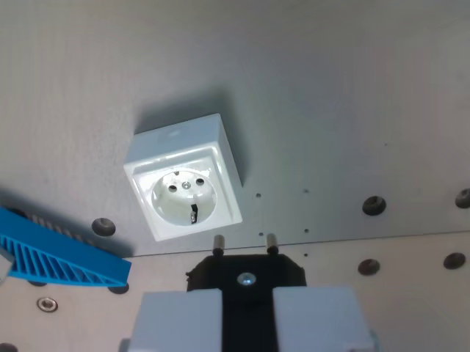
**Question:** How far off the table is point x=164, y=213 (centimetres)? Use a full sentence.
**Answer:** Measured up from the table, point x=164, y=213 is at 4.7 cm.

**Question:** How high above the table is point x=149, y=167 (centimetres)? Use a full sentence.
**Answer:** Point x=149, y=167 is 4.8 cm above the table.

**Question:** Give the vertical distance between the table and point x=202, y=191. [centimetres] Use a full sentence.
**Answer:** Point x=202, y=191 is 3.4 cm above the table.

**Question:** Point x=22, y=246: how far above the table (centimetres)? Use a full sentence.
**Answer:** Measured up from the table, point x=22, y=246 is at 3.1 cm.

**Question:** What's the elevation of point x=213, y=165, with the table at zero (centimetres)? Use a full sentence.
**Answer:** Measured up from the table, point x=213, y=165 is at 4.9 cm.

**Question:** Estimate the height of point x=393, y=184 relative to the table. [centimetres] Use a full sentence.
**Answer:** Relative to the table, the height of point x=393, y=184 is 0.0 cm.

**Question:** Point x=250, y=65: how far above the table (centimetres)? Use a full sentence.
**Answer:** Relative to the table, the height of point x=250, y=65 is 0.0 cm.

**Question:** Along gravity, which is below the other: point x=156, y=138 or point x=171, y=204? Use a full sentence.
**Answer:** The one that's lower is point x=156, y=138.

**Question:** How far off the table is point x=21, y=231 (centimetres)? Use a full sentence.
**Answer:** Point x=21, y=231 is 2.3 cm above the table.

